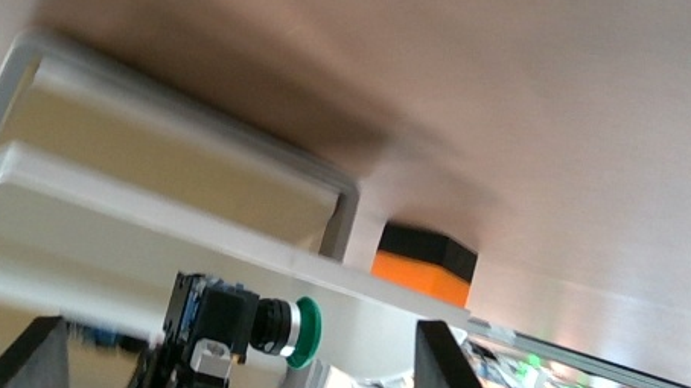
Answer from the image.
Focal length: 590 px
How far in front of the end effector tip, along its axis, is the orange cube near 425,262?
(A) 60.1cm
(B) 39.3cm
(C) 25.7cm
(B)
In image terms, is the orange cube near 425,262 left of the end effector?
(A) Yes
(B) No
(B)
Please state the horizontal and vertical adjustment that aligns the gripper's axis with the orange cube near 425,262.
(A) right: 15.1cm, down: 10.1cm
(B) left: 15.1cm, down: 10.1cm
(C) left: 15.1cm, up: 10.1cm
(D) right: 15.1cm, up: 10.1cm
(A)
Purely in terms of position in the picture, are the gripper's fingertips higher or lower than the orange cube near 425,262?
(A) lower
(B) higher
(A)
